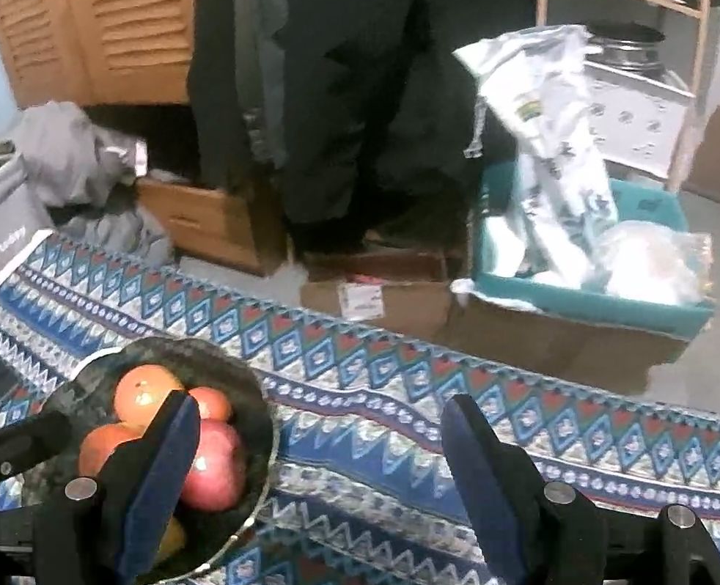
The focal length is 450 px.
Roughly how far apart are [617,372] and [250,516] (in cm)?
55.9

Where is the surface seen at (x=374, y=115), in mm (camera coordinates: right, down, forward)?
(24, -254, 617)

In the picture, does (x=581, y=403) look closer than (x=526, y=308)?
Yes

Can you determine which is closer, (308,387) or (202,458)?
(202,458)

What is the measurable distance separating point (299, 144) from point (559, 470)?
1.645 ft

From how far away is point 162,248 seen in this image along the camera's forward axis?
39.22 inches

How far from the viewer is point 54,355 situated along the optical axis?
0.442 metres

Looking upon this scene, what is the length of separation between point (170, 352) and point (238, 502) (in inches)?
6.68

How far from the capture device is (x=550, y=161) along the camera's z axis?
20.08 inches

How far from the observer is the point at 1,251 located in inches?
20.76

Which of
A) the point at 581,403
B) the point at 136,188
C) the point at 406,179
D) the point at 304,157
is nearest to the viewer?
the point at 581,403

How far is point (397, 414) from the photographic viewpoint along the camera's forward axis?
36.1cm

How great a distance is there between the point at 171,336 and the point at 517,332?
0.433 m

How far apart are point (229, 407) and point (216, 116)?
0.486 metres

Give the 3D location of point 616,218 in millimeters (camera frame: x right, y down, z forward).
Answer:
(400, -113, 616)

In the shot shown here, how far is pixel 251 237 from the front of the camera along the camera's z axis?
3.079 ft

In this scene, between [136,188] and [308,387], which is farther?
[136,188]

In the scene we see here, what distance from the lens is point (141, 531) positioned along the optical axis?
2.69 inches

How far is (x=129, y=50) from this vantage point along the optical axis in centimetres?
70.4

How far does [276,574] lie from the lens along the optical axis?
10.58 inches

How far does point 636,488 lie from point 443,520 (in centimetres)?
18.1

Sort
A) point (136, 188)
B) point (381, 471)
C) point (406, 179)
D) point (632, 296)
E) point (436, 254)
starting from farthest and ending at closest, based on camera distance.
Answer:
point (136, 188) → point (436, 254) → point (406, 179) → point (632, 296) → point (381, 471)

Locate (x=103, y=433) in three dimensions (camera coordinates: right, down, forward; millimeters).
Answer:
(-174, 99, 265)
